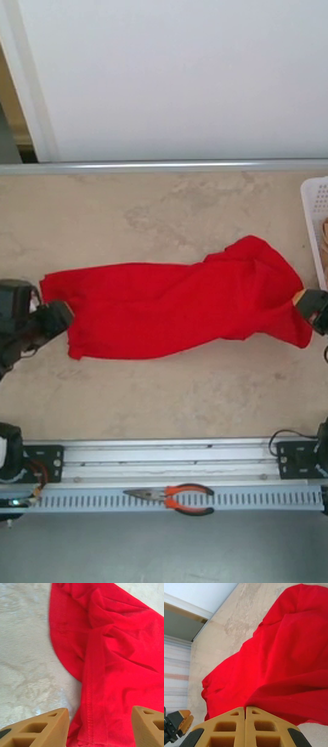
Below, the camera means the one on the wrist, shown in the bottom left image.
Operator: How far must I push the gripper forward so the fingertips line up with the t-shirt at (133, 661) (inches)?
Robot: 3.6 in
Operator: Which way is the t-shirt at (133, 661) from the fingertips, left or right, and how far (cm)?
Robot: right: 4.6 cm
